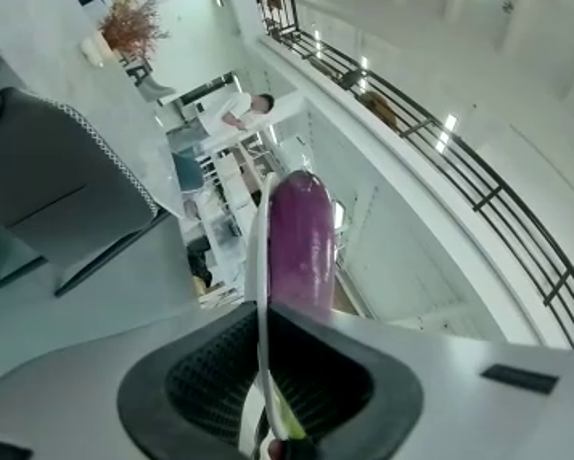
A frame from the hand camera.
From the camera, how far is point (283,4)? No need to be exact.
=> ~4.1m
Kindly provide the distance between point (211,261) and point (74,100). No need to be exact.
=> ~2.7m
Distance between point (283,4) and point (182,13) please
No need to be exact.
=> ~2.4m
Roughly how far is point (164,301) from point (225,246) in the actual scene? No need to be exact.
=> ~1.0m
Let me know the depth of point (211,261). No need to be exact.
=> ~3.0m
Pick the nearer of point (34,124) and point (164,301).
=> point (34,124)
